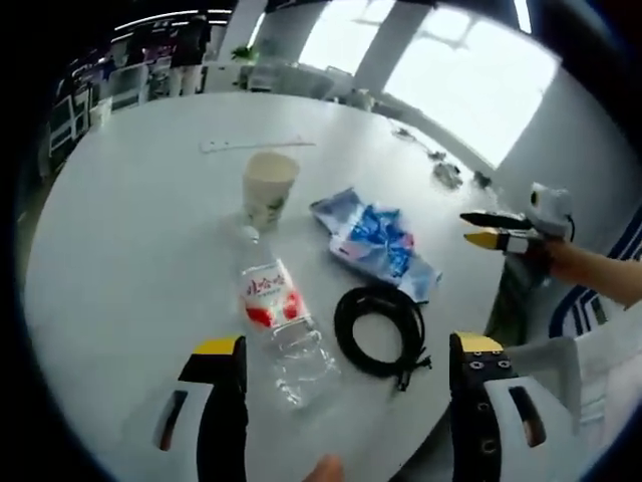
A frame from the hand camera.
Give the pixel coordinates of the upright paper cup.
(269, 186)

Seen from the camera, which is farther off, the spot at (250, 254) or the spot at (496, 350)?
I think the spot at (250, 254).

Please verify whether the lens is less than 28 inches from the spot at (319, 94). Return a boolean.
False

